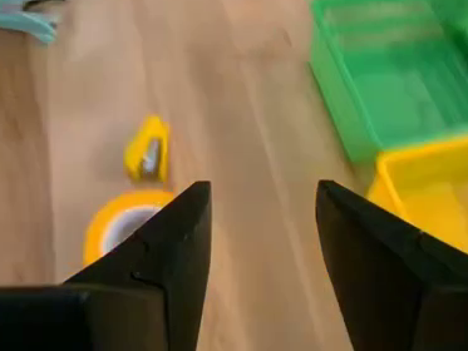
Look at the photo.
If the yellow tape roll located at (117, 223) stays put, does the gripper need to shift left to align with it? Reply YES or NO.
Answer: YES
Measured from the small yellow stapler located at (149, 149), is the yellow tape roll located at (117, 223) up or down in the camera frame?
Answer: down
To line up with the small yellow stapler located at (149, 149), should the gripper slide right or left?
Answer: left
